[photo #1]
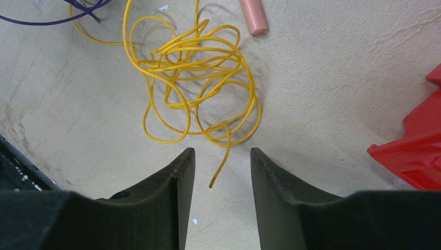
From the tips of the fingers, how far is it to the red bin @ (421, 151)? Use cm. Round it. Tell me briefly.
approx 10 cm
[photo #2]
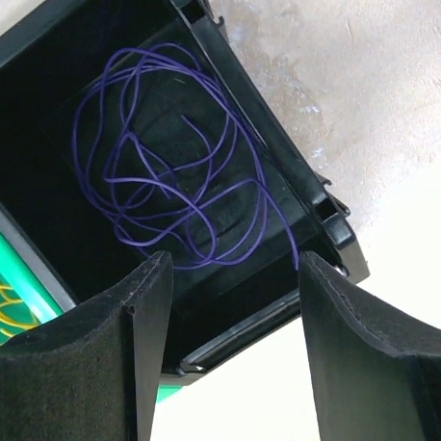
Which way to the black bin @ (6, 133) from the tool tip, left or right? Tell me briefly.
My answer: left.
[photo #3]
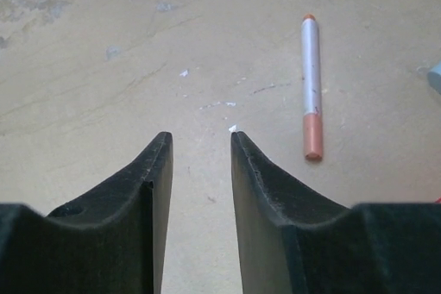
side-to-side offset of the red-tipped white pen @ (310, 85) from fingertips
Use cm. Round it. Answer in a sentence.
It comes to 8 cm to the right.
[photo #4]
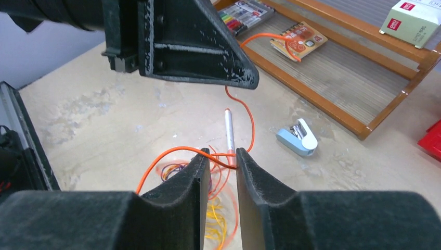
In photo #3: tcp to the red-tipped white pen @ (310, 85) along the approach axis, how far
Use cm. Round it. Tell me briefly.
Roughly 10 cm ahead of the tips.
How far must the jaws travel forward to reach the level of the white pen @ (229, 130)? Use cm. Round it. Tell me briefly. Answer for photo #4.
18 cm along the approach axis.
